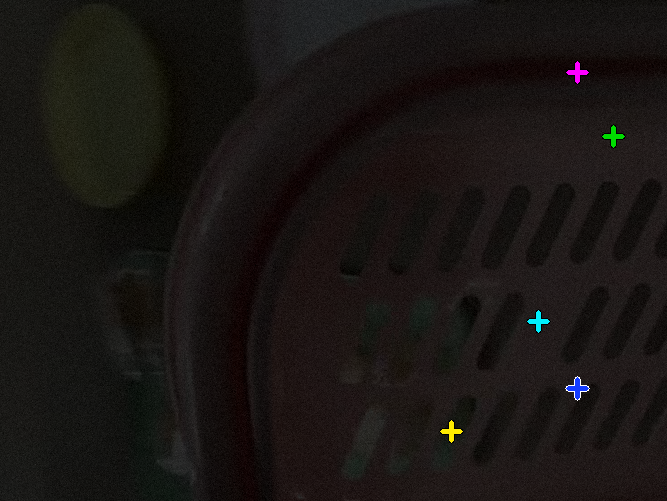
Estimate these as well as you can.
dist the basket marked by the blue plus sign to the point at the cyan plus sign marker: 0.038 meters
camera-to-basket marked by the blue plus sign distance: 0.298 meters
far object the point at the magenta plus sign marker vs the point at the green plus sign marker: The point at the green plus sign marker
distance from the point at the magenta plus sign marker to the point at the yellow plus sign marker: 0.221 meters
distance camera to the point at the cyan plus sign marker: 0.286 meters
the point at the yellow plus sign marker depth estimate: 0.293 meters
